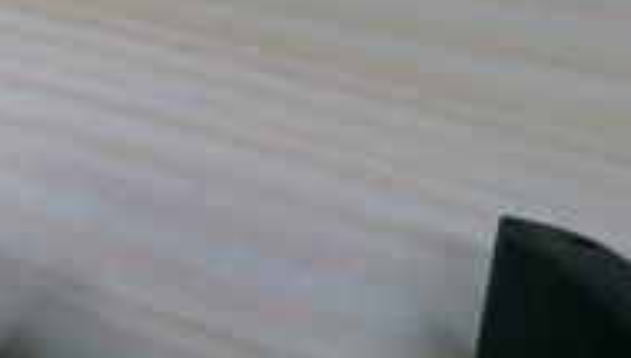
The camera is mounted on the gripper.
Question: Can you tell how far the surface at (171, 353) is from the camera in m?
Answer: Roughly 0.102 m from the viewpoint.

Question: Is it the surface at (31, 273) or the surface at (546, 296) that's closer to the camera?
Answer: The surface at (546, 296) is nearer.

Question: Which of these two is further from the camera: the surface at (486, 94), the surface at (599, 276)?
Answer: The surface at (486, 94), by depth.

